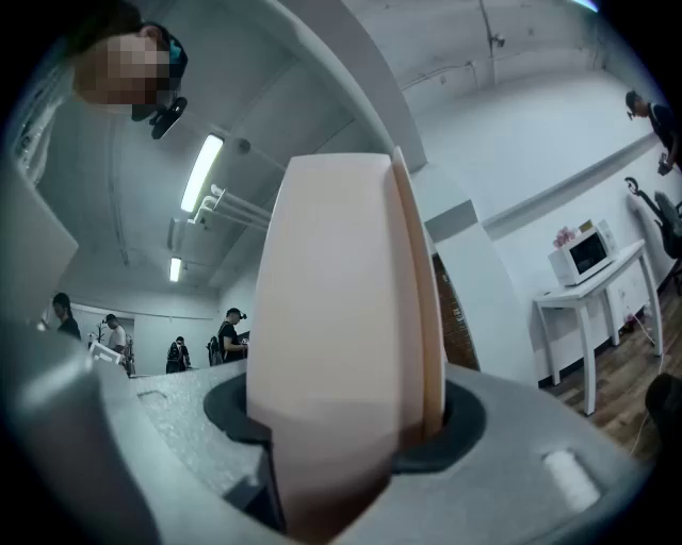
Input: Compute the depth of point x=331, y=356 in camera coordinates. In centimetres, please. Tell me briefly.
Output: About 6.6 centimeters from the camera.
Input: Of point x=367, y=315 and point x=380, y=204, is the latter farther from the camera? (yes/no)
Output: yes
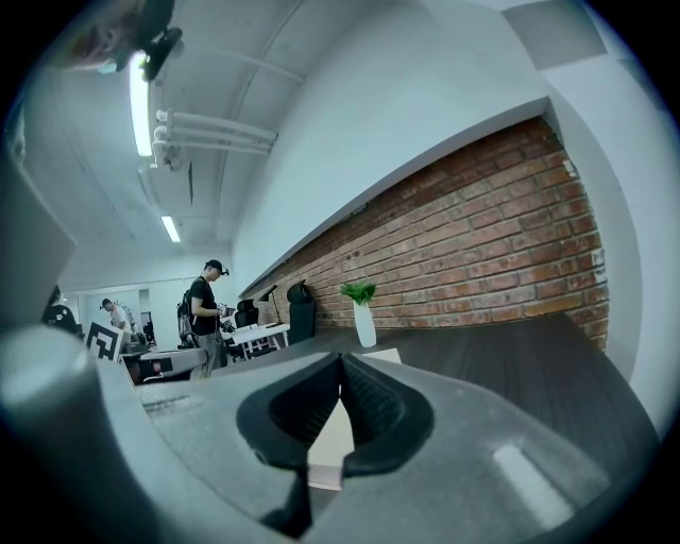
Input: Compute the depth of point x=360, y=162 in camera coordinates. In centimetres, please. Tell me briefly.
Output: About 70.5 centimeters from the camera.
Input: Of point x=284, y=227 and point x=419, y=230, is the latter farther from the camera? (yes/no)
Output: no
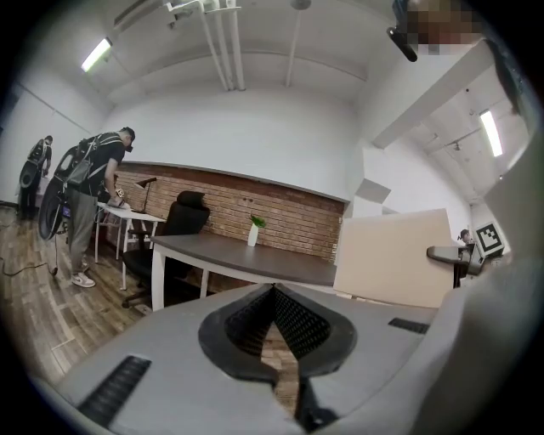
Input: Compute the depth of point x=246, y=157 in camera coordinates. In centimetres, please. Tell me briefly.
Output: About 134.1 centimeters from the camera.
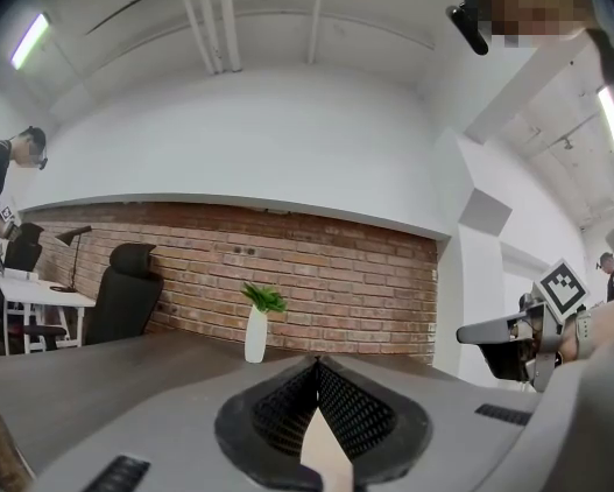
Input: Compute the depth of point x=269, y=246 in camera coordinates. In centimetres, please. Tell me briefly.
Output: About 91.5 centimeters from the camera.
